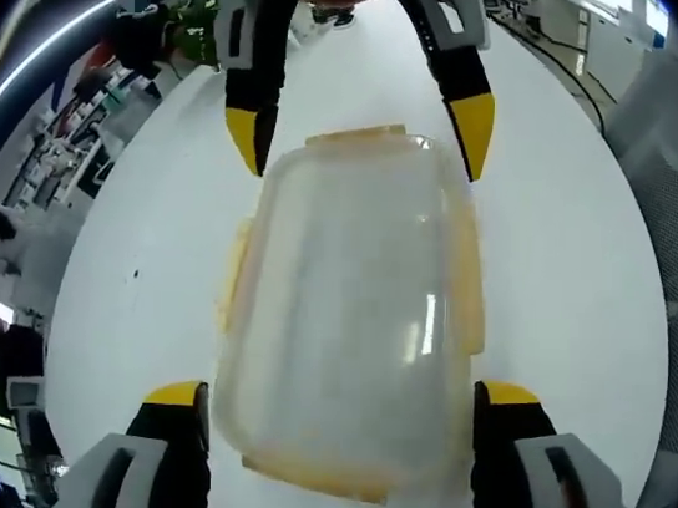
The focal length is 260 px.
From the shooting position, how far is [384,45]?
36.6 centimetres

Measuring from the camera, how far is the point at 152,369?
217 mm

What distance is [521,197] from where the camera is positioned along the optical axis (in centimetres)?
16.9

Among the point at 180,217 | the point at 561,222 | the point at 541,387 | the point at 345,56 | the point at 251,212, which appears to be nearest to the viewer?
the point at 541,387

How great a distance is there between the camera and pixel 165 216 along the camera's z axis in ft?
1.074

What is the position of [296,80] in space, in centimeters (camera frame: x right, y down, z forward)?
(-7.9, -30.1, 38.3)

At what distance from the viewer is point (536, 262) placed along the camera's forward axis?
5.72 inches

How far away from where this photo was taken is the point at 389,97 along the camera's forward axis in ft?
0.896

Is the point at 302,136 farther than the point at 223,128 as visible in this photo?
No

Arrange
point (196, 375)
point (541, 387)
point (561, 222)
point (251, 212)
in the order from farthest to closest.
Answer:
point (251, 212)
point (196, 375)
point (561, 222)
point (541, 387)

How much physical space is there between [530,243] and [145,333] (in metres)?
0.393

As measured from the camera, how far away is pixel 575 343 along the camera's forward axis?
0.369 ft

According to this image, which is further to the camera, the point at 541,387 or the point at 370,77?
the point at 370,77

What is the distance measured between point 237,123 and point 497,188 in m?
0.191

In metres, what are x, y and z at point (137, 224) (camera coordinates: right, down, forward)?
(-0.356, -0.054, 0.364)

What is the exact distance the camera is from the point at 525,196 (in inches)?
6.61

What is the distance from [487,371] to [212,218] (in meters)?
0.297

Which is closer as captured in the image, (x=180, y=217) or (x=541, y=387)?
(x=541, y=387)

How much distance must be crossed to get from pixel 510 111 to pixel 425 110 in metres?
0.098

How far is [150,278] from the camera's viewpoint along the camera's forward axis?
0.280m

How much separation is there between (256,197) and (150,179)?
364mm

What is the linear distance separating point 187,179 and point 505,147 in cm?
41.3

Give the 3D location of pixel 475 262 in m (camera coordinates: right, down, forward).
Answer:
(0.090, 0.005, 0.158)
